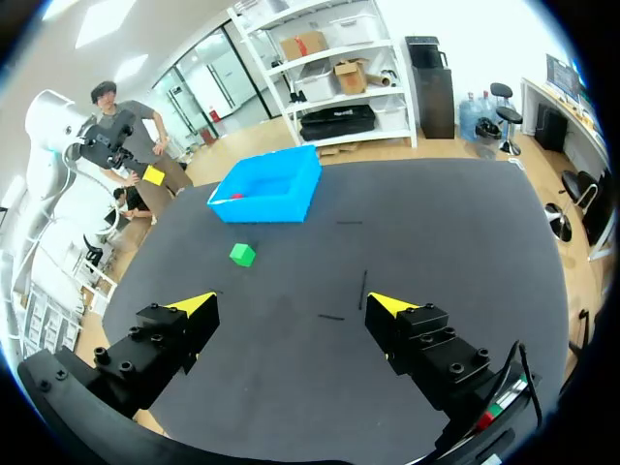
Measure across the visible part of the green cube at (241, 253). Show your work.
Real size ≈ 4.5 cm
Edge pixels: (231, 248), (253, 260)
Apparent size = √((253 − 231)² + (260 − 248)²) = 25 px
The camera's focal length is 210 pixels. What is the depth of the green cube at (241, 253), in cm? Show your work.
Distance from the camera = focal length × real size ÷ apparent size = 210 × 4.5 ÷ 25 = 37.8 cm
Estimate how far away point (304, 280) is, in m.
0.30
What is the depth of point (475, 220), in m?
0.24
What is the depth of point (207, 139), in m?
3.93
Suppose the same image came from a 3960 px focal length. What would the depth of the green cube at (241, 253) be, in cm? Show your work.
Distance from the camera = focal length × real size ÷ apparent size = 3960 × 4.5 ÷ 25 = 712.8 cm
